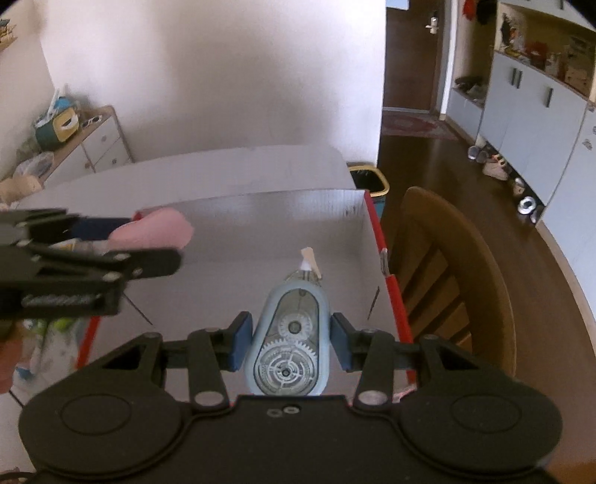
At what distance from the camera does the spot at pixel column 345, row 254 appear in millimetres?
~347 millimeters
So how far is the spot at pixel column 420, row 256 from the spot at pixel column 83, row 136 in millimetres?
~1228 millimeters
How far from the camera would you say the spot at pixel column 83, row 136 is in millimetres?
~806 millimeters
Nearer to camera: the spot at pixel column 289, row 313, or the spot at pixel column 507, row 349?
the spot at pixel column 289, row 313
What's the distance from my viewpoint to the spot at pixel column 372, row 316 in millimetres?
~273 millimeters
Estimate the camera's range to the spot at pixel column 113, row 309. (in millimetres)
~117 millimeters
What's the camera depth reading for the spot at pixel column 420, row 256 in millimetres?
~453 millimeters
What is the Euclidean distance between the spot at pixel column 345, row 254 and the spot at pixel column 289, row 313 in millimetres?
~236 millimeters
